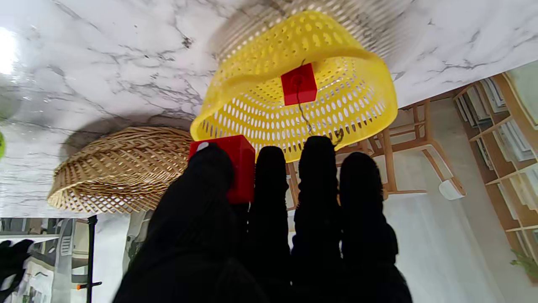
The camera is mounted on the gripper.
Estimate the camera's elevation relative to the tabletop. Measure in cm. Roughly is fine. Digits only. 16
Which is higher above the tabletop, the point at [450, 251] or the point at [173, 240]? point at [450, 251]
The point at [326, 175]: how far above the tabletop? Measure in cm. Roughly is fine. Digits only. 13
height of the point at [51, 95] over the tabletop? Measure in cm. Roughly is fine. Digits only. 0
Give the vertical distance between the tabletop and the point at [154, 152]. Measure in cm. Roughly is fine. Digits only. 5
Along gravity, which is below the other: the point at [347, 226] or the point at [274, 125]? point at [274, 125]
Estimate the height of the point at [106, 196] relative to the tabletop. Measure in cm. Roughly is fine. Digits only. 4
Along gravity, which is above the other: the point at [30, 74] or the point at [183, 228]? point at [183, 228]
